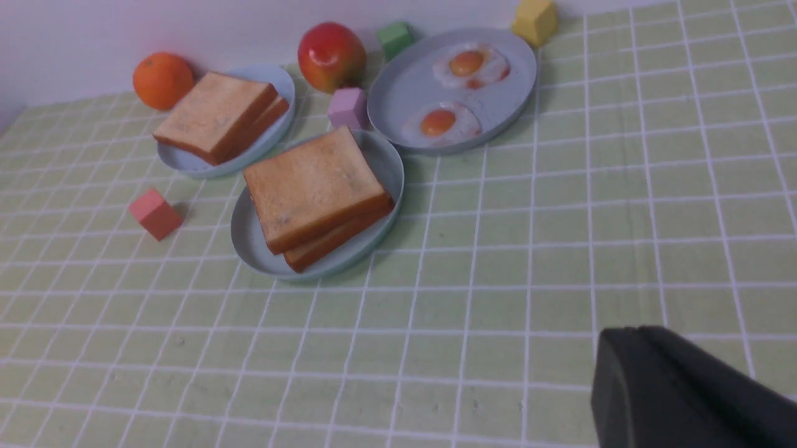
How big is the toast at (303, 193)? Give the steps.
True size ≈ 11.4 cm
Edge pixels: (257, 213), (368, 166)
Size in pixels = √((368 − 257)² + (213 − 166)²) = 121 px
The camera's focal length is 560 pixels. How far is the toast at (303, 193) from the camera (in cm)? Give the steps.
Depth = focal length × true size / size in pixels = 560 × 11.4 / 121 = 52.8 cm
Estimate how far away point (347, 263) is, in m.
0.52
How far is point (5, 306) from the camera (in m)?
0.65
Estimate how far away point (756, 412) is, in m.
0.08
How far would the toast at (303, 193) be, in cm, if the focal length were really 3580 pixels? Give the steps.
Depth = focal length × true size / size in pixels = 3580 × 11.4 / 121 = 337.3 cm
